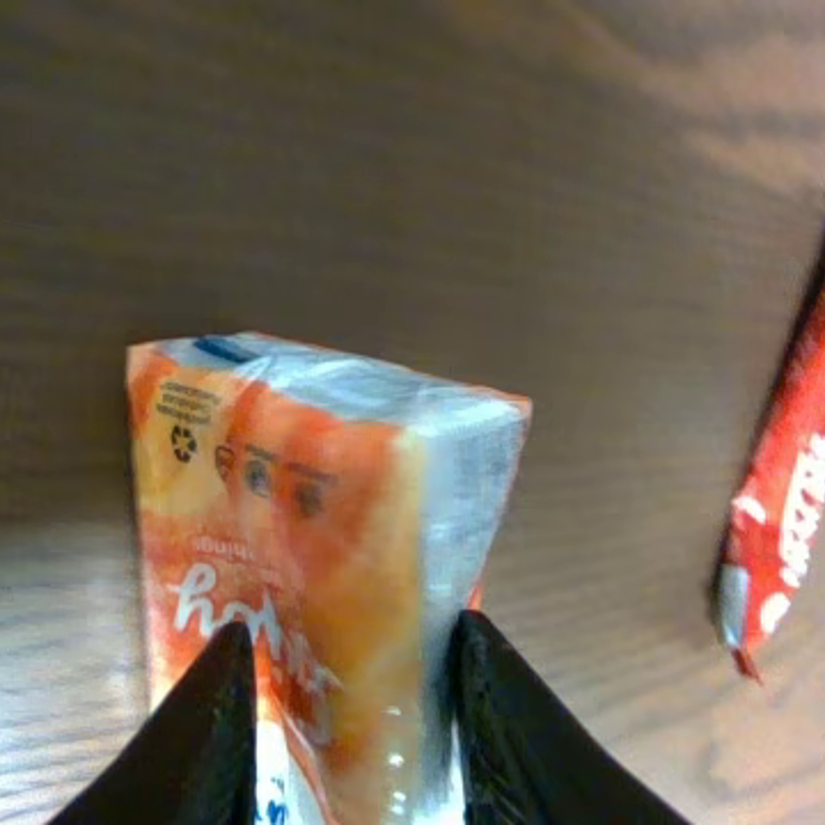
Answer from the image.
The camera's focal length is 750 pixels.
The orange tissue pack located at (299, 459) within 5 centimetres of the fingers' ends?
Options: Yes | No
Yes
